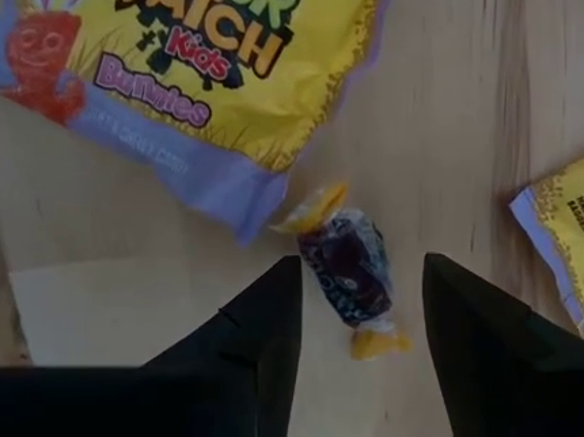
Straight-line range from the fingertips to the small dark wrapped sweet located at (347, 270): 0.1 inches.
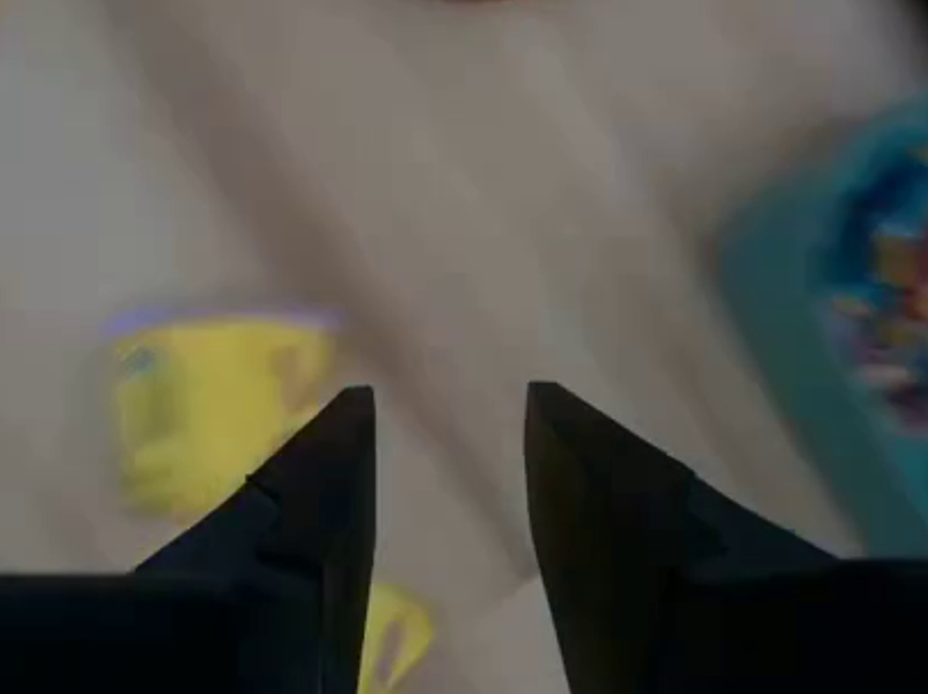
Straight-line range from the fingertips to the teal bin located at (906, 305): 10.3 inches.
